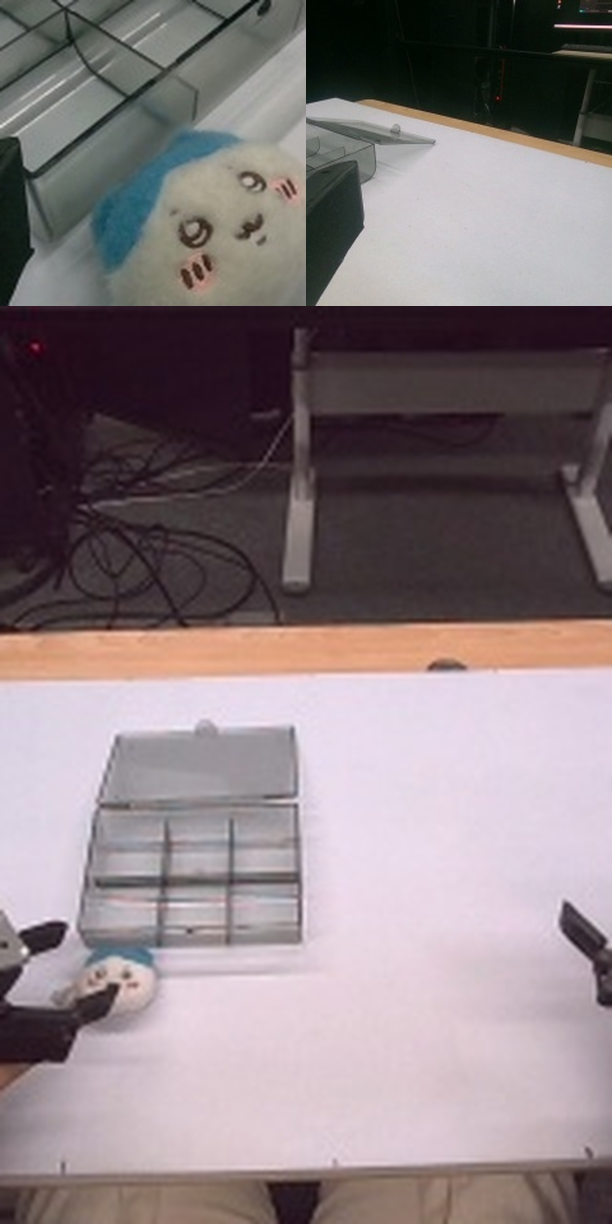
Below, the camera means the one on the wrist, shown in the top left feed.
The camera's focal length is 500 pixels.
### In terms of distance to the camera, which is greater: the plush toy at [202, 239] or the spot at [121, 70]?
the spot at [121, 70]

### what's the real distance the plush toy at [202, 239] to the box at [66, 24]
around 4.1 in

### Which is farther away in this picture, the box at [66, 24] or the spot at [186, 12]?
the spot at [186, 12]

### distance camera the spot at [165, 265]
around 4.6 in

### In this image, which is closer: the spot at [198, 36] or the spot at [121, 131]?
the spot at [121, 131]

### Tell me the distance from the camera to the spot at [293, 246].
around 4.7 in

